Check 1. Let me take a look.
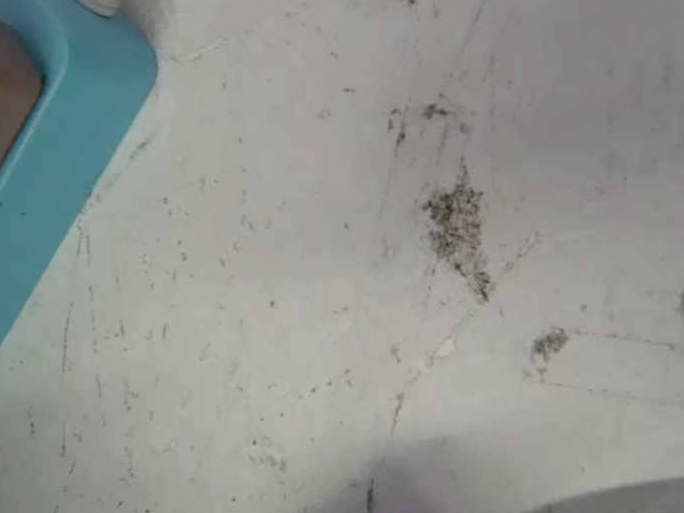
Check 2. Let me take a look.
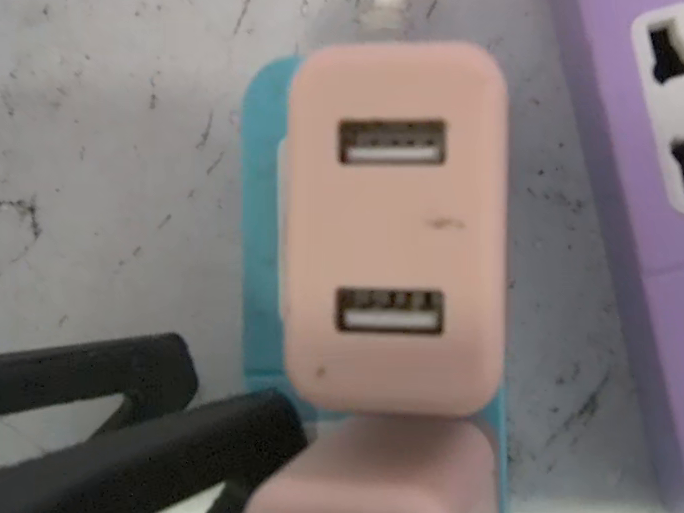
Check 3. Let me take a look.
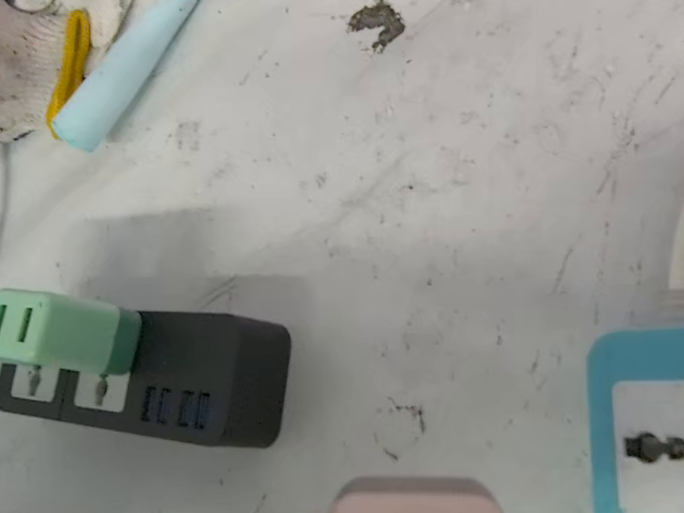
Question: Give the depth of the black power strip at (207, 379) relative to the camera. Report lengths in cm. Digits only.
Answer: 28.0

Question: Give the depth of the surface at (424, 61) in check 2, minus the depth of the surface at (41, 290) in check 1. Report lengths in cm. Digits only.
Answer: -16.6

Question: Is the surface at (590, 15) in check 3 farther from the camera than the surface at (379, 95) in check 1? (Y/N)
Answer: Y

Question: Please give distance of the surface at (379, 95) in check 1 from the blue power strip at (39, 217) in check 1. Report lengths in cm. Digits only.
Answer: 11.5

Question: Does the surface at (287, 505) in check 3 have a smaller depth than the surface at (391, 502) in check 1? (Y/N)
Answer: N

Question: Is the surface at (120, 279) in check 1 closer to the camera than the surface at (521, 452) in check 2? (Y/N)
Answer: N

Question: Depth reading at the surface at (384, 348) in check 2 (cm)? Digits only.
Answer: 7.7

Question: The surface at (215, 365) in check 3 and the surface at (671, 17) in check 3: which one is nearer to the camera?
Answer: surface at (671, 17) in check 3

